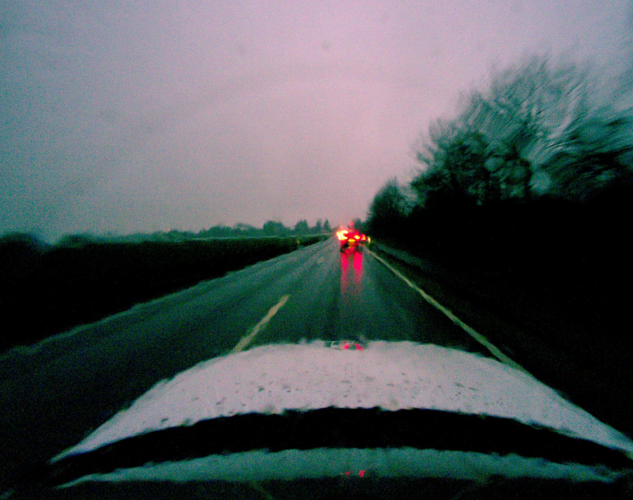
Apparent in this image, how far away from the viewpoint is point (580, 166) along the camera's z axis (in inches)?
455

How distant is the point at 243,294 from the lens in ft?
25.7

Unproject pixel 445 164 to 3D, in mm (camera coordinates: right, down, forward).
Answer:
(8401, -5465, 17939)

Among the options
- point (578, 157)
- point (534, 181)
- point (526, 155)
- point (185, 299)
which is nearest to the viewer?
point (185, 299)

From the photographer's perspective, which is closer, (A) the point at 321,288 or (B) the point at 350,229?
(A) the point at 321,288

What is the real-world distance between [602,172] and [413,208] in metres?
17.2

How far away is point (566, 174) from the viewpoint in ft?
34.9

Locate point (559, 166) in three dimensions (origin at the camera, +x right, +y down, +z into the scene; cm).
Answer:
(996, -336, 1086)

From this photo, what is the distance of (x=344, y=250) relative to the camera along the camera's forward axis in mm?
24431

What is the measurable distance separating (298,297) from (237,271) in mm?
7011

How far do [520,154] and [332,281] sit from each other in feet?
42.0

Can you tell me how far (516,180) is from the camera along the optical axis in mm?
14061

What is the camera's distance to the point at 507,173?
14.4m

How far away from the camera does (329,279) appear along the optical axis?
9.43 meters

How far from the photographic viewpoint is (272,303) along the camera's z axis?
6.45 metres

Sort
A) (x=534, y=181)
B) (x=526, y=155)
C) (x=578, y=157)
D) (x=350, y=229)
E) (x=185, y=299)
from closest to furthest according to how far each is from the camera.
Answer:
(x=185, y=299), (x=578, y=157), (x=534, y=181), (x=526, y=155), (x=350, y=229)

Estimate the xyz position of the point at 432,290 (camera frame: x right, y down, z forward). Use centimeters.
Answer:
(315, 110, 769)

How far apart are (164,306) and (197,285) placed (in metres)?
2.80

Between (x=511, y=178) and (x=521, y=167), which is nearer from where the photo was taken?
(x=511, y=178)

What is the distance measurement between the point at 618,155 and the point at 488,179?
6427mm

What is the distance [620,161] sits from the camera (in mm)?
10507

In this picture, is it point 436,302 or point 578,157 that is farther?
point 578,157

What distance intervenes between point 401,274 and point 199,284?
6951mm
